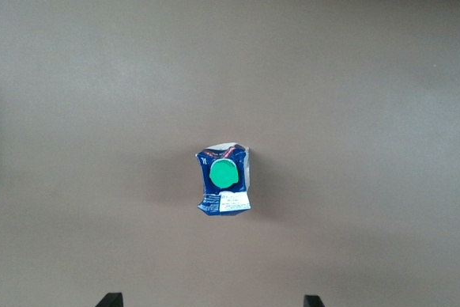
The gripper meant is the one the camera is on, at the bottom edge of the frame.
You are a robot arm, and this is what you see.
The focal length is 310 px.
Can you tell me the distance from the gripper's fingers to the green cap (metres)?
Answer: 0.207 meters
